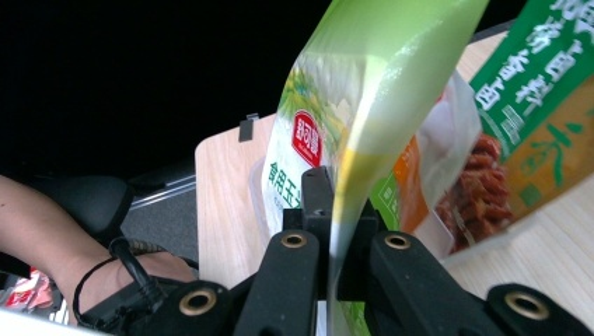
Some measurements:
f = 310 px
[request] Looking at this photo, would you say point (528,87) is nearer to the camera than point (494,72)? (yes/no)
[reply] Yes
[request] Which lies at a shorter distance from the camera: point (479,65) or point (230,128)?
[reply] Point (479,65)
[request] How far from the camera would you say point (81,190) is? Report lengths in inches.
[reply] 15.5 inches
